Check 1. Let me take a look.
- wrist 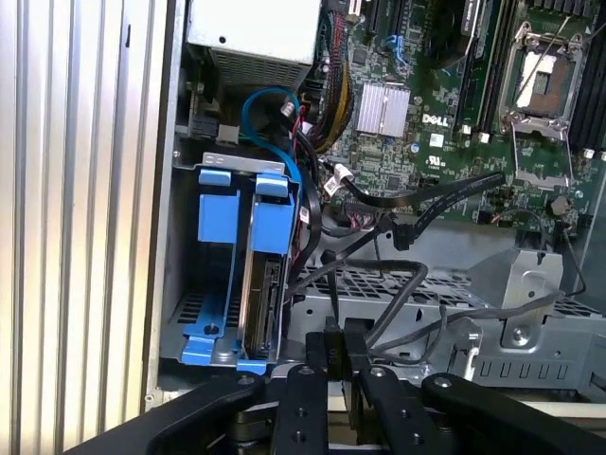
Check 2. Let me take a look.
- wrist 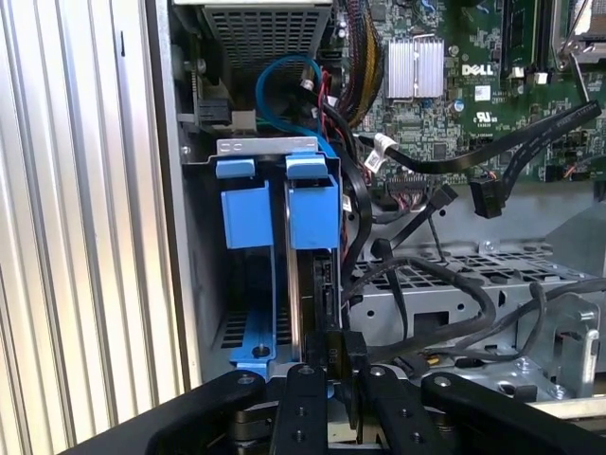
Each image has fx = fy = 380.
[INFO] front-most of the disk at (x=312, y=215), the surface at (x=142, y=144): The disk at (x=312, y=215).
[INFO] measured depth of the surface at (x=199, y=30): 16.6 cm.
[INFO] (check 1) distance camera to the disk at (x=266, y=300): 21.1 cm.
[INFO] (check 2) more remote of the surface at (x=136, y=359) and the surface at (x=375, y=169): The surface at (x=136, y=359).
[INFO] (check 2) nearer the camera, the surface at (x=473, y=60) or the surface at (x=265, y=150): The surface at (x=265, y=150).
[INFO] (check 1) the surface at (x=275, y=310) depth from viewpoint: 21.4 cm.
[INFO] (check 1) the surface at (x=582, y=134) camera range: 37.2 cm.
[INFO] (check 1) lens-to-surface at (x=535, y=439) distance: 8.1 cm.
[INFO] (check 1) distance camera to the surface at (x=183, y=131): 20.1 cm.
